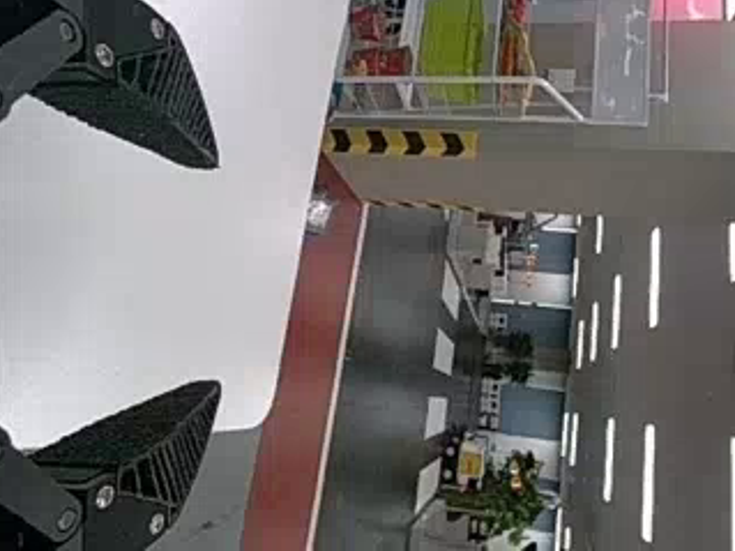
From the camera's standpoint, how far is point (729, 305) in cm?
385.9

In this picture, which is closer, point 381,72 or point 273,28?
point 273,28

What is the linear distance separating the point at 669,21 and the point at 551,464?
1057.8cm

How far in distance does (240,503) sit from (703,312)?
428.3 centimetres

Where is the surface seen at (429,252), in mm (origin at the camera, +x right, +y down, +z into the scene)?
(736, -269, 5827)

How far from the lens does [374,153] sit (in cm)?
256.0

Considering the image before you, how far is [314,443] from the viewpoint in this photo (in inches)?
120.71

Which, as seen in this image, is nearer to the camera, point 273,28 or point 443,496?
point 273,28

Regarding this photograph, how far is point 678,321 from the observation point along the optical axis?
5097mm

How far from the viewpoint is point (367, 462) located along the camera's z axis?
13.278 feet

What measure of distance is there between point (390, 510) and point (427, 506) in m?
2.30

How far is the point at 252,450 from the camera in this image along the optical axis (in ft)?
7.83

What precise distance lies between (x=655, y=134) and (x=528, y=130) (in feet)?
1.80

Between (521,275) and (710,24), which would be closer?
(710,24)

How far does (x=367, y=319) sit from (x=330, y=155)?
1.50 m

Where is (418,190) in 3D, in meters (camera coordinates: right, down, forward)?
(0.303, -0.503, 2.937)

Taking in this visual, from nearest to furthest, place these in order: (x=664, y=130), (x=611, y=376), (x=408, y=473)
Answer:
(x=664, y=130), (x=408, y=473), (x=611, y=376)

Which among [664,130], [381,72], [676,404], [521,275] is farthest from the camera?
[521,275]

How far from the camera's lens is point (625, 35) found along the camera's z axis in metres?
1.76

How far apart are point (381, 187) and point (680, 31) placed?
5.613 ft

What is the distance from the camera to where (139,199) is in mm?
360

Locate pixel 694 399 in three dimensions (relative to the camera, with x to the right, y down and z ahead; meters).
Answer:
(3.053, 1.165, 4.412)

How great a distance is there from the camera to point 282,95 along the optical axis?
53.5 cm
